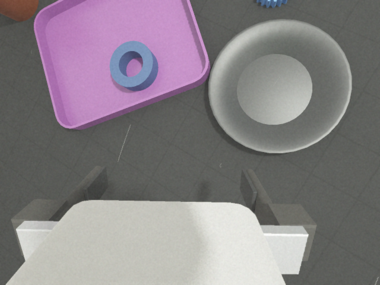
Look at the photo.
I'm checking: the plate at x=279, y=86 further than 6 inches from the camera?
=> Yep.
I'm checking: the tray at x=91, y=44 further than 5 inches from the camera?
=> Yep.
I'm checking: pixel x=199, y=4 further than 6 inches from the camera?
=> Yep.
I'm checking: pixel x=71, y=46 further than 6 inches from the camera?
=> Yep.
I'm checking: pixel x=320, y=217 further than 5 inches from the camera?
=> Yep.
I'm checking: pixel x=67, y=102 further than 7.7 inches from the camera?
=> Yep.
